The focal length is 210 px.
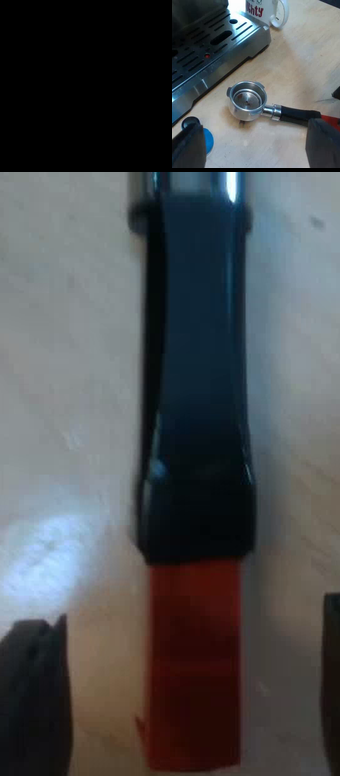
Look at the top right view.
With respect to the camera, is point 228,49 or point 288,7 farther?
point 288,7

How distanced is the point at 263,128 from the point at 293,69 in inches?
6.31

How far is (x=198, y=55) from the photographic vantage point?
1.294 ft

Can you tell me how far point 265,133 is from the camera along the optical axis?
0.362 metres

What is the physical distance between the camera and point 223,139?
13.79 inches

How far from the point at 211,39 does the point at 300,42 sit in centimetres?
22.1

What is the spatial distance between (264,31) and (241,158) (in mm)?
265

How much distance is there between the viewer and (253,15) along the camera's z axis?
529 millimetres

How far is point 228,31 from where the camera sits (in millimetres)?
446

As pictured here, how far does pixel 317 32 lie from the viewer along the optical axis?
1.806 ft

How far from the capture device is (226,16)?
0.477m

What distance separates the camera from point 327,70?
46.7 cm

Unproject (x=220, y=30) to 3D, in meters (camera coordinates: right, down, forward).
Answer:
(-0.074, -0.112, 0.444)

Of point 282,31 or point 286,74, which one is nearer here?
point 286,74

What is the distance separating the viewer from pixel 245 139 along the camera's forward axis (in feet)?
1.156

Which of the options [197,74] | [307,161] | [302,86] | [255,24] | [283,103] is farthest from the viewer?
[255,24]

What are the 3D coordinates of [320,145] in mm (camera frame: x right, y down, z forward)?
(30, 29, 100)

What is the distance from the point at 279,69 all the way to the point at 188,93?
20.2cm

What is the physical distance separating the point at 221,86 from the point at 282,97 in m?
0.121

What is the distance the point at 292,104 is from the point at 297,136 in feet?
0.215

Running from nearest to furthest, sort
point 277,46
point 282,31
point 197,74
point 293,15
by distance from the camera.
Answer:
point 197,74
point 277,46
point 282,31
point 293,15

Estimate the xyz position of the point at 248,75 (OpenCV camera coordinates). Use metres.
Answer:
(-0.015, -0.017, 0.444)

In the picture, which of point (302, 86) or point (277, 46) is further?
point (277, 46)
